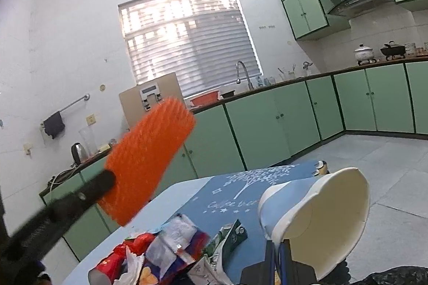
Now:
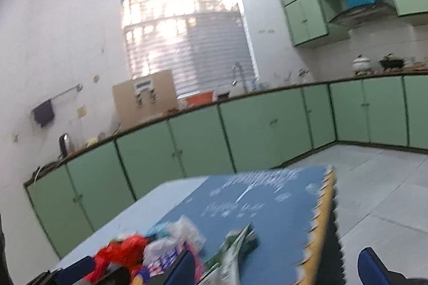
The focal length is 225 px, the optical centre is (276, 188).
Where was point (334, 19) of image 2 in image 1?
[333, 10]
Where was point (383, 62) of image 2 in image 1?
[384, 50]
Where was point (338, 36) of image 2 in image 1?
[339, 26]
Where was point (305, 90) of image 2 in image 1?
[309, 83]
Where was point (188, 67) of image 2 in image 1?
[192, 68]
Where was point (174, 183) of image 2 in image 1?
[183, 183]
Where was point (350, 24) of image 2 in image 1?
[349, 14]
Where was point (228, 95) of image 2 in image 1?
[233, 93]
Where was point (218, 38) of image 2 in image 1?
[220, 38]
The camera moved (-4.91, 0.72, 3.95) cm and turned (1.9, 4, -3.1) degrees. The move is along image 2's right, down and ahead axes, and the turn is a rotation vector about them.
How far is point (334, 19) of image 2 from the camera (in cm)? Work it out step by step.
Match in image 1: (333, 10)
Lens distortion: too large to triangulate
Estimated depth ≈ 197.2 cm
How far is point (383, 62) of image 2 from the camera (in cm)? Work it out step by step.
Match in image 1: (384, 50)
Lens distortion: too large to triangulate
Estimated depth ≈ 188.7 cm
